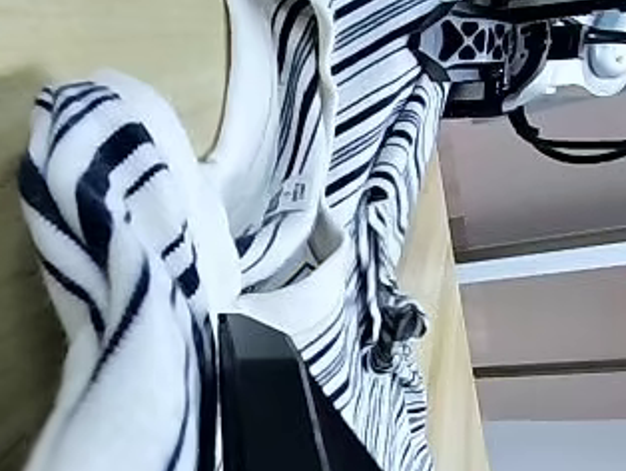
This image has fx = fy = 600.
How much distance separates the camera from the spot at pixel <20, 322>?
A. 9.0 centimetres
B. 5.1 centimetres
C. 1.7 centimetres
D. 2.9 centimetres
A. 9.0 centimetres
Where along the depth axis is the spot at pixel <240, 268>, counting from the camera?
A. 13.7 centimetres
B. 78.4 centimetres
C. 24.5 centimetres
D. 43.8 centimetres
A. 13.7 centimetres
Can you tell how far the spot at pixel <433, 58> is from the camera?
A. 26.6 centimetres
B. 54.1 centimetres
A. 26.6 centimetres
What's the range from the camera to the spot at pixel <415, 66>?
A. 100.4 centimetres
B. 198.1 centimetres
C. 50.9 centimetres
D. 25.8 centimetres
D. 25.8 centimetres
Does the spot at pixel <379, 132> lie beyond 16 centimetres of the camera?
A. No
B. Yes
B. Yes
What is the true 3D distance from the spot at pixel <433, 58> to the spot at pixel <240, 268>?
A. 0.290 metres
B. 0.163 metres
B. 0.163 metres
